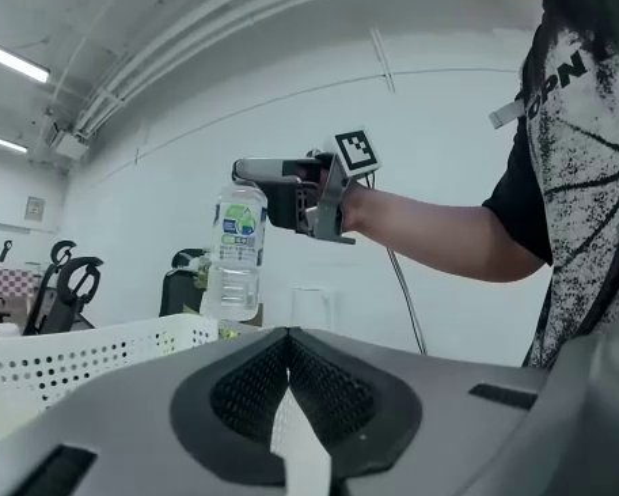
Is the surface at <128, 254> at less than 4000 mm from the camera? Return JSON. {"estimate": true}
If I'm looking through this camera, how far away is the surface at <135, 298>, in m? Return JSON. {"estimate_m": 1.533}
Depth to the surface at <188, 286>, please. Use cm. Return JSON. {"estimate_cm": 116.5}
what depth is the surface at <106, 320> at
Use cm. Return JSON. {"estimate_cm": 174.2}
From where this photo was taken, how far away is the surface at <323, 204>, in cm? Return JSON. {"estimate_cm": 25.8}
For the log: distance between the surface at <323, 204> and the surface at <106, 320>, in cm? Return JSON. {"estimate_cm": 300.9}
